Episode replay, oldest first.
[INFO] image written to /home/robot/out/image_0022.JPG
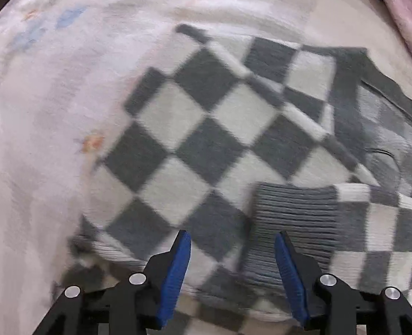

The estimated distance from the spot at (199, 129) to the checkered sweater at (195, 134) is 0.6 cm.
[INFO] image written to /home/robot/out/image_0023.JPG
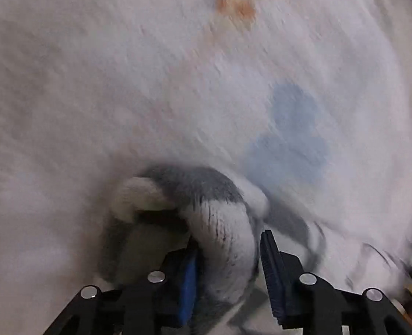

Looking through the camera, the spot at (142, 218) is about 11.8 cm away.
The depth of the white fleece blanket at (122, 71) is 11.9 cm.
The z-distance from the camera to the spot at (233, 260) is 9.4 cm.
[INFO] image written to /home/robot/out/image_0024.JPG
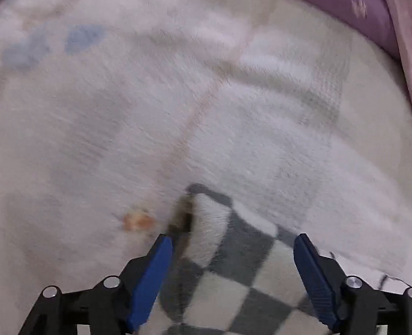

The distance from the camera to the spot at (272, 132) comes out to 27.3 cm.
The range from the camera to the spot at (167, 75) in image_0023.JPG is 13.2 cm.
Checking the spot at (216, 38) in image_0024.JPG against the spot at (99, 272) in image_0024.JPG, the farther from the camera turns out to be the spot at (216, 38) in image_0024.JPG.
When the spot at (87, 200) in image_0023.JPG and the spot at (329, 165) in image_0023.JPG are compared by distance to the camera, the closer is the spot at (87, 200) in image_0023.JPG.
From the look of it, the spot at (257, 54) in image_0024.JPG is 30.7 cm from the camera.
